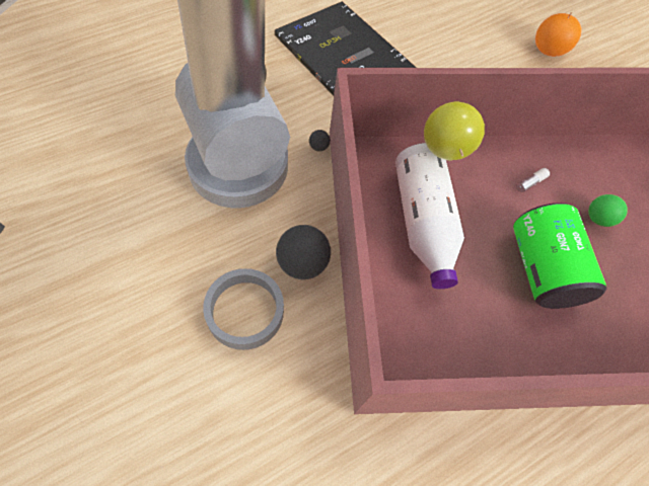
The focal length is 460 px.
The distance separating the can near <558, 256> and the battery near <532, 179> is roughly 16 cm.
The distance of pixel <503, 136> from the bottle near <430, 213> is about 24 cm.
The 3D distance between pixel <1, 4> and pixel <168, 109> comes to 36 cm.
